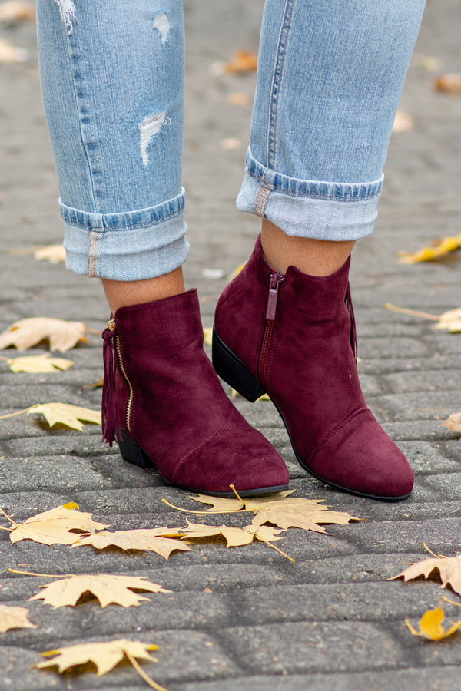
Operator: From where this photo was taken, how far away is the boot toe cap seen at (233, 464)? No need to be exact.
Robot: around 94 centimeters
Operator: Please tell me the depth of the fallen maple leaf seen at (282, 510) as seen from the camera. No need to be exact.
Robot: around 93 centimeters
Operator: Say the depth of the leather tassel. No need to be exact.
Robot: around 100 centimeters
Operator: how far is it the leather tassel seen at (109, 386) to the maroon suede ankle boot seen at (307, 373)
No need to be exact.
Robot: around 16 centimeters
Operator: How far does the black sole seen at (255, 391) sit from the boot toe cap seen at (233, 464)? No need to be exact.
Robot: around 9 centimeters
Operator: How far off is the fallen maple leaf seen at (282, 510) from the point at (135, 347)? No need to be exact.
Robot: around 17 centimeters
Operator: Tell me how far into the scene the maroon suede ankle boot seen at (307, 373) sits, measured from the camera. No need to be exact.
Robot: around 96 centimeters
